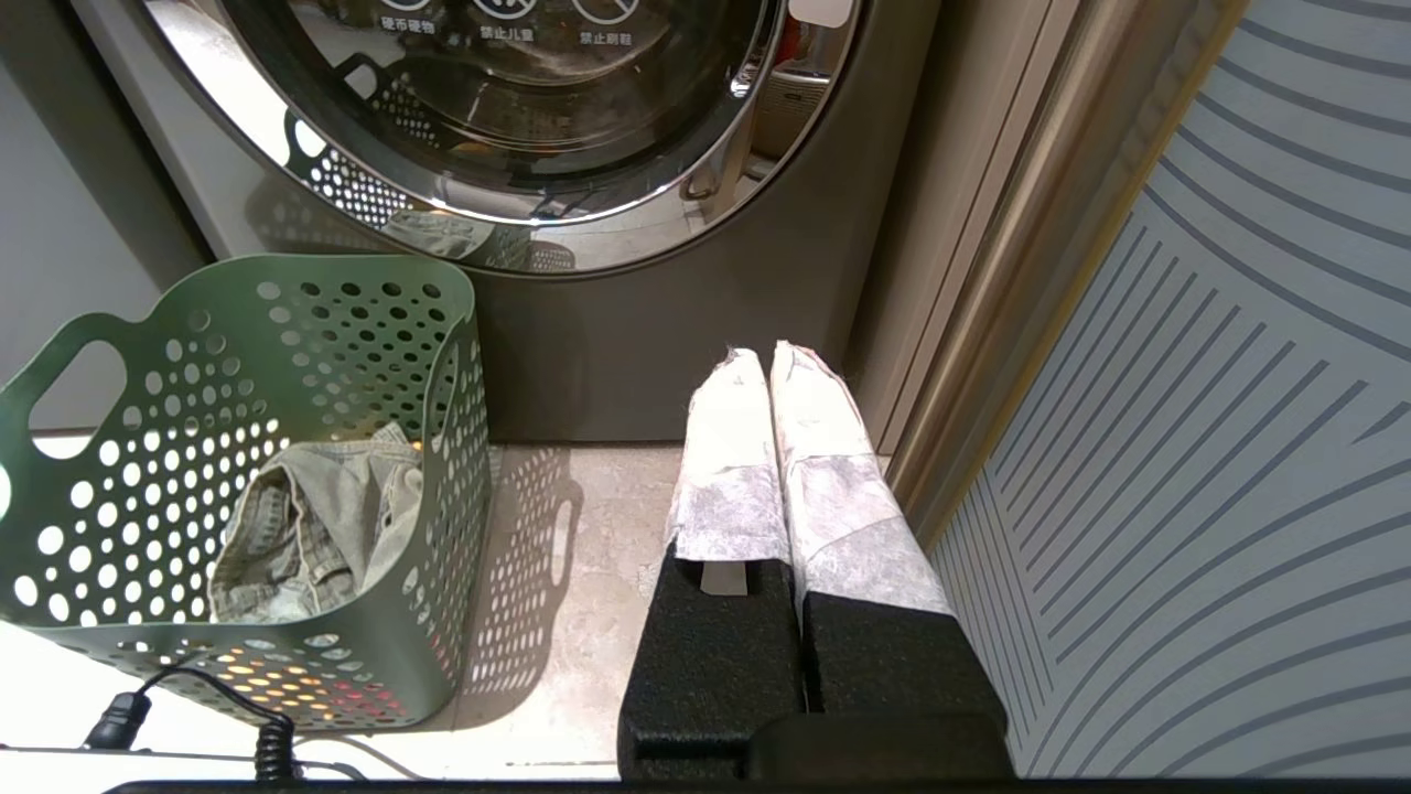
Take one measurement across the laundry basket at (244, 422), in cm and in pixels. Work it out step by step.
Physical span ~ 38.1 cm
Edges: (244, 258), (244, 693)
Span in pixels = 693 - 258 = 435 px
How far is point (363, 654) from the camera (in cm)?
52.5
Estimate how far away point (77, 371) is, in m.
0.774
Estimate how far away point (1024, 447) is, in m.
0.402
